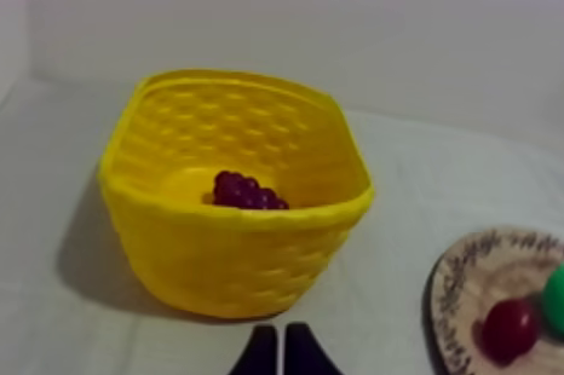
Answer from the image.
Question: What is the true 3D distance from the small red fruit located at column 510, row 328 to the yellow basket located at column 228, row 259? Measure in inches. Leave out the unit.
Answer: 9.1

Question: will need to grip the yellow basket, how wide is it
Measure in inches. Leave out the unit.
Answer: 6.8

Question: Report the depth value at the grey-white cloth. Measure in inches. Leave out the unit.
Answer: 12.0

